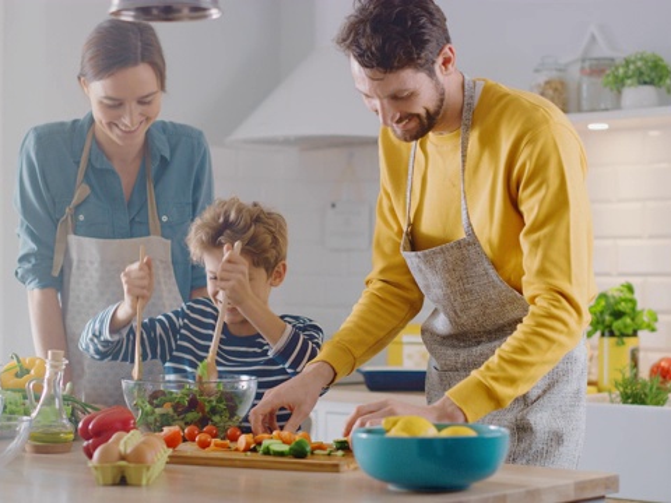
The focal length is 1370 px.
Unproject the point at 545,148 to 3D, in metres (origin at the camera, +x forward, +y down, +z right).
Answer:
(2.51, -0.19, 0.38)

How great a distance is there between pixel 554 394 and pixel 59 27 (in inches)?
105

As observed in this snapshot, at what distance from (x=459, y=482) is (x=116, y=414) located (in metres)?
0.72

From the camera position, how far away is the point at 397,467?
1.91 metres

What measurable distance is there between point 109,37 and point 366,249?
2089 millimetres

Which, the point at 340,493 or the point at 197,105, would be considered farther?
the point at 197,105

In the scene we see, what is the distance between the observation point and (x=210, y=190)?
3561 mm

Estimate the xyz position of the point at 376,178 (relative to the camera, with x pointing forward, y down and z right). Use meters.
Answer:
(5.19, -0.28, 0.16)

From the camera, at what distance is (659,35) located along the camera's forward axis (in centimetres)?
435

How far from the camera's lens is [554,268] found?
7.97 feet

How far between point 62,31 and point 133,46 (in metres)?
1.45

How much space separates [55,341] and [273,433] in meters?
1.22

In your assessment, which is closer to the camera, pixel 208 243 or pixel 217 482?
pixel 217 482

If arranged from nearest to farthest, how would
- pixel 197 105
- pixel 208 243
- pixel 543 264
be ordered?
pixel 543 264, pixel 208 243, pixel 197 105

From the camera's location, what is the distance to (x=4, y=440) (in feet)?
7.25

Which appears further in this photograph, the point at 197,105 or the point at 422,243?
the point at 197,105

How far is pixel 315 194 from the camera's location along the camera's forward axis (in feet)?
17.7

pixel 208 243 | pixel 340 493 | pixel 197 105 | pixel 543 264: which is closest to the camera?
pixel 340 493

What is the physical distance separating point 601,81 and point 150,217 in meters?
1.64

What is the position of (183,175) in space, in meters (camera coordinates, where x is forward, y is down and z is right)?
(3.49, -0.19, -0.39)

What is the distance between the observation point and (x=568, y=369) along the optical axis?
2699 millimetres

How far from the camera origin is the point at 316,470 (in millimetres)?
2146

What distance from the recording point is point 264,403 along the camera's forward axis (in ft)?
8.24
